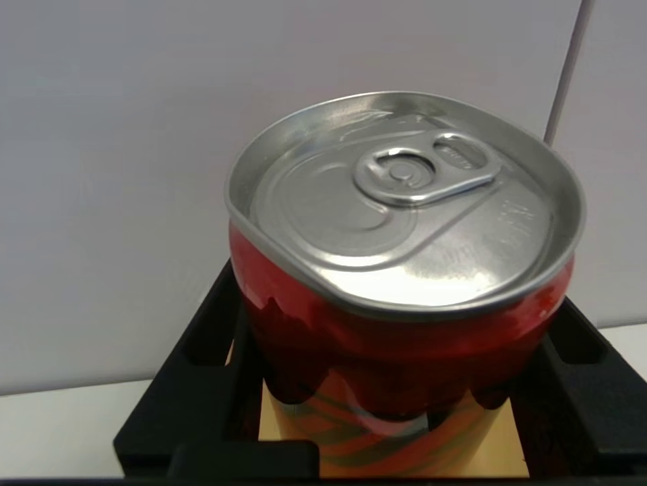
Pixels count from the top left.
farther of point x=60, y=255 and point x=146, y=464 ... Point x=60, y=255
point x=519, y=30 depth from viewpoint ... 15 centimetres
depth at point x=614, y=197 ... 21 centimetres
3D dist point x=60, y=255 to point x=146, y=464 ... 18 centimetres
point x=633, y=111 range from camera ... 18 centimetres
